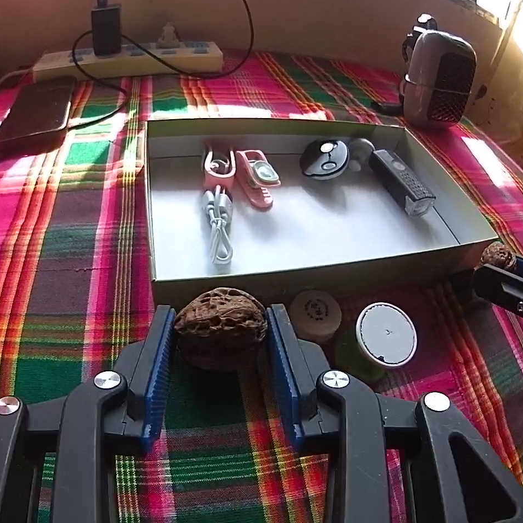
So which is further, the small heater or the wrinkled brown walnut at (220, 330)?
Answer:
the small heater
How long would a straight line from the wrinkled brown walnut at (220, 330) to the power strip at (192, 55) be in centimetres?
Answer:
about 39.1 centimetres
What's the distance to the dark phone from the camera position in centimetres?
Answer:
about 28.1 centimetres
